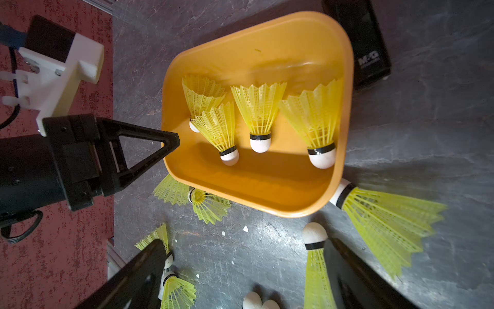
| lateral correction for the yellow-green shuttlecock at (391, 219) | right |
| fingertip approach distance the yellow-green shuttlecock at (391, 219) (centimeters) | 3.2 |
